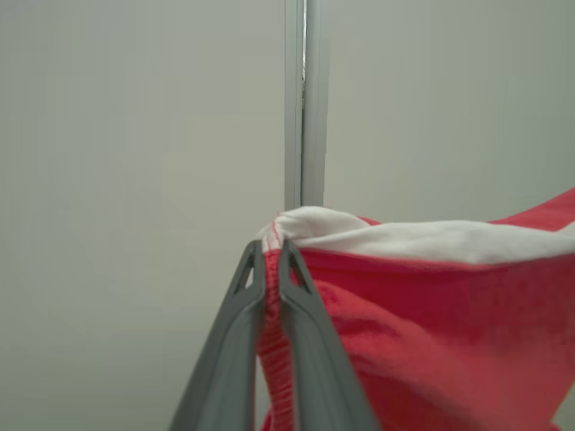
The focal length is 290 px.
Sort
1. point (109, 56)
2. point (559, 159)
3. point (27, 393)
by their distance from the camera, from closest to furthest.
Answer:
point (109, 56), point (27, 393), point (559, 159)

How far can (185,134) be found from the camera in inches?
17.05

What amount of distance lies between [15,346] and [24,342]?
0.01 metres

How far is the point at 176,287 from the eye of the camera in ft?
1.57

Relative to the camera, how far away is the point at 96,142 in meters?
0.39

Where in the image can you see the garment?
[433, 324]

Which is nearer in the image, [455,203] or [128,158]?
[128,158]

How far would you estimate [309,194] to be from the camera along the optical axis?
528 millimetres

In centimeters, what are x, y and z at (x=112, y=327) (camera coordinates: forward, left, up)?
(45.5, 28.4, -18.2)

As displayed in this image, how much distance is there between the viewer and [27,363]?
41.8 cm

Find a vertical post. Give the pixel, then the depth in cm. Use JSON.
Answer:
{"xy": [303, 102], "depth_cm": 48.7}

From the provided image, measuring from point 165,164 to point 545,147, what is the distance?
73.3 centimetres

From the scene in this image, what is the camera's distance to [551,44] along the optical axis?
1.825 ft

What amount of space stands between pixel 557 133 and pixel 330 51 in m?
0.51

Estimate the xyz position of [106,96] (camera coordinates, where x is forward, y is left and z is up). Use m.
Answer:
(0.385, 0.240, 0.159)

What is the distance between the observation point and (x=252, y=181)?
48.7 centimetres

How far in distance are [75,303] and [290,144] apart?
1.380 feet

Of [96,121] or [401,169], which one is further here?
[401,169]

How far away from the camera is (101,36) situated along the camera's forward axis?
1.207 ft
